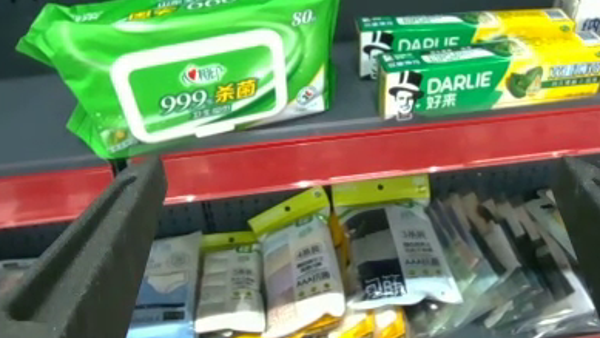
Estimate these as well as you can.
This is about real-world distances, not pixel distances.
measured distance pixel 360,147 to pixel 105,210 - 33.0 cm
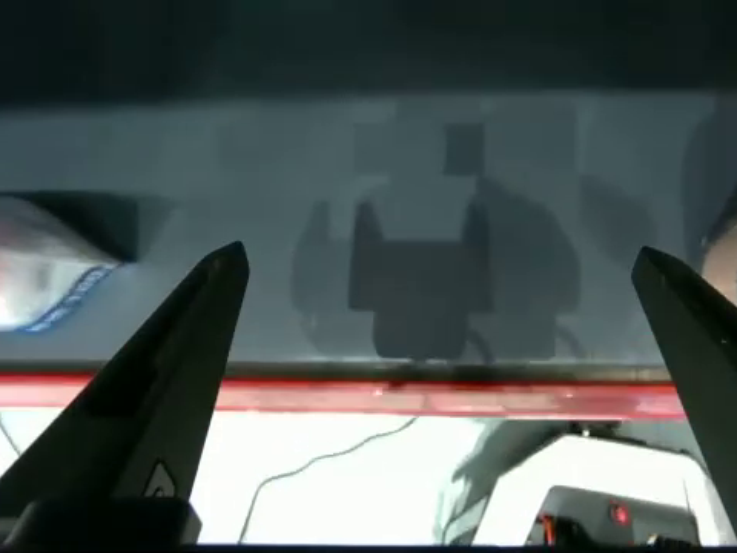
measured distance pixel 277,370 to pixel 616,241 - 16.8 cm
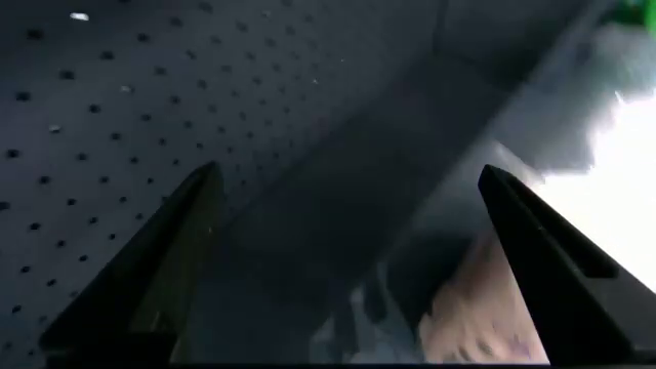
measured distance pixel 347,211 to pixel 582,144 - 31.0 cm
